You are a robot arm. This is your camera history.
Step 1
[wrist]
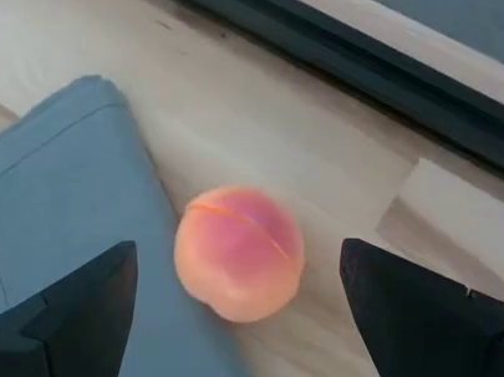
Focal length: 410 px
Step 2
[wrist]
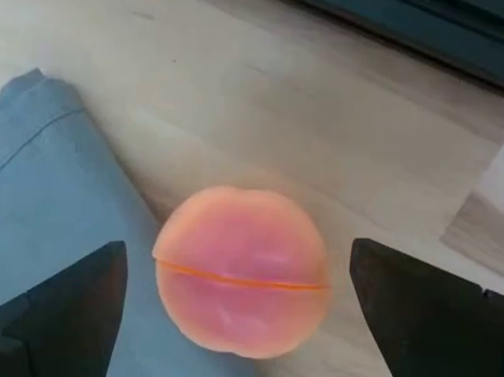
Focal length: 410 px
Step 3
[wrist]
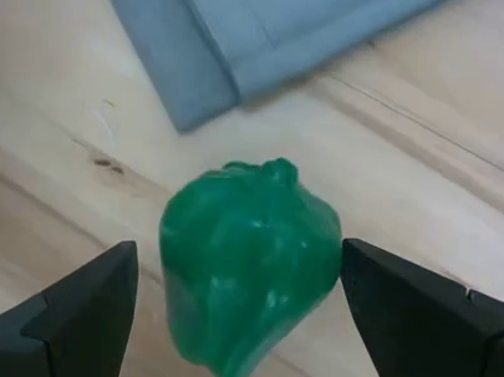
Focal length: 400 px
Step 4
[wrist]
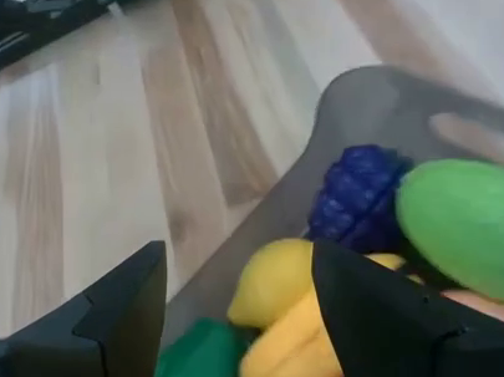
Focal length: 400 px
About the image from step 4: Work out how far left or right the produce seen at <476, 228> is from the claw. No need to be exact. 9 centimeters to the right.
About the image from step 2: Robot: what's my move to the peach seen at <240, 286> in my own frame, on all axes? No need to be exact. It's 0 centimeters to the right, 1 centimeter down and 0 centimeters back.
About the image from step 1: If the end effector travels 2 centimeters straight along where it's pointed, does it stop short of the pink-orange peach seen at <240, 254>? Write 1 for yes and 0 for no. 1
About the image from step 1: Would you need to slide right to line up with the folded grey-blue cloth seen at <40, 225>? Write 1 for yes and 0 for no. 0
